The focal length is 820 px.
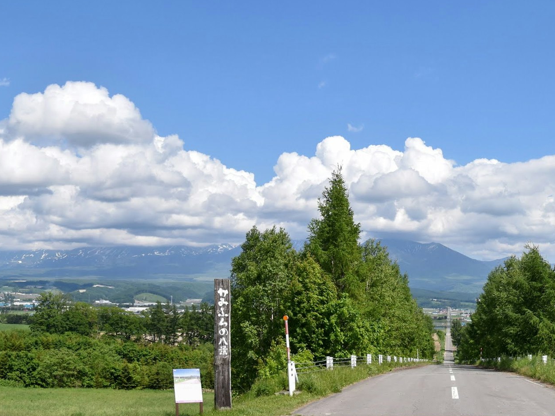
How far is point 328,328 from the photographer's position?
38.3 metres

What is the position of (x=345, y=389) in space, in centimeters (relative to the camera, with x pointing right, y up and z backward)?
(205, -544, -2449)

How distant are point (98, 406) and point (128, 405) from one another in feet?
6.43

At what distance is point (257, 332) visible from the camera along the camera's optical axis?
40.5 metres

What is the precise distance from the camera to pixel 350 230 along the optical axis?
155ft

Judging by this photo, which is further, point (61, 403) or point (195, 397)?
point (61, 403)

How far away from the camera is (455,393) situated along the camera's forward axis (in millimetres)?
20454

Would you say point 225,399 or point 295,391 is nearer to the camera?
point 225,399

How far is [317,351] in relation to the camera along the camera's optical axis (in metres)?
38.0

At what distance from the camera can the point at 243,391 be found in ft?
112

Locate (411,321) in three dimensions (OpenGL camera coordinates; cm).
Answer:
(1237, -1047, -7511)

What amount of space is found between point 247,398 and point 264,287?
17436 millimetres

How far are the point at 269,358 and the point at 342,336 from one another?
11064 mm

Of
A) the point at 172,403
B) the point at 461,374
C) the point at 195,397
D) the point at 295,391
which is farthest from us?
the point at 172,403

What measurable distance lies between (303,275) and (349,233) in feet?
30.1

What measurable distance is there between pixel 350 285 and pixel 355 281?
1.37ft

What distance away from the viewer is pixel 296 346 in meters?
38.7

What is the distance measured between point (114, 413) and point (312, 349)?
12.0 meters

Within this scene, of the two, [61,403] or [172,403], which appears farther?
[61,403]

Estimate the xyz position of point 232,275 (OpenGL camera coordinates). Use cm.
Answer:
(-278, -436, -5236)

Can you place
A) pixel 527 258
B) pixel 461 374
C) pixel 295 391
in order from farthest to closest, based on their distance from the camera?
pixel 527 258 > pixel 461 374 > pixel 295 391

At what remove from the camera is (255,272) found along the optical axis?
41.2 m

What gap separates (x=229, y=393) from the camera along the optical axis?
17142 mm
